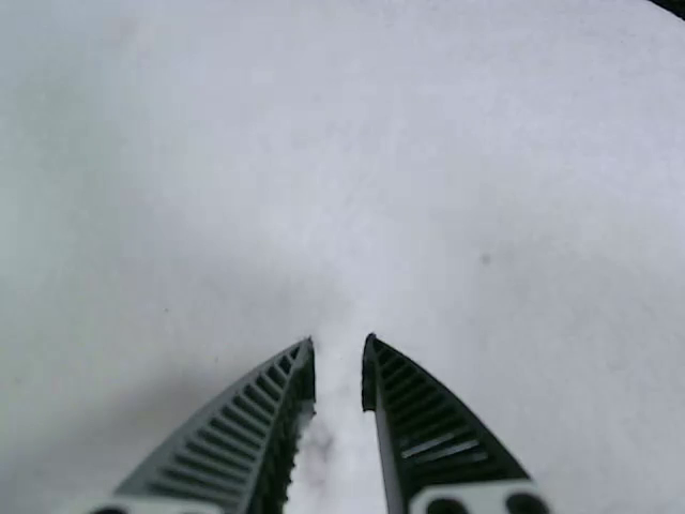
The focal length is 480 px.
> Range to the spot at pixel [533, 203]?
Around 7.5 in.
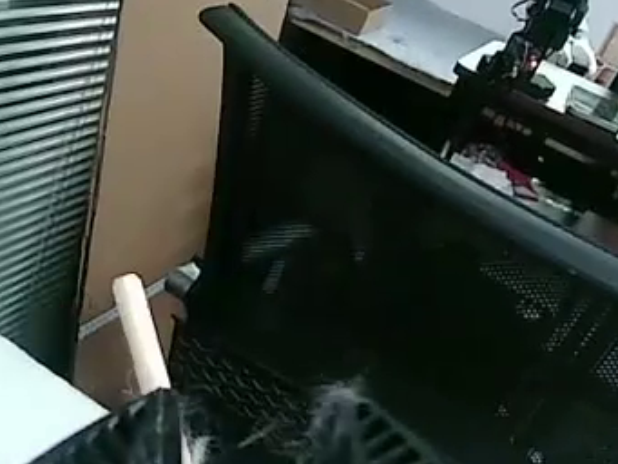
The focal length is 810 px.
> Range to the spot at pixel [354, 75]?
Around 58.6 in.
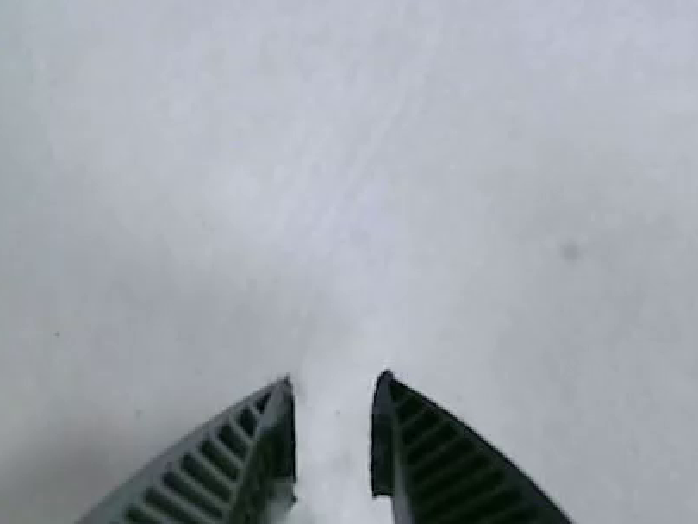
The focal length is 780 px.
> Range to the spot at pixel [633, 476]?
Around 6.5 in.
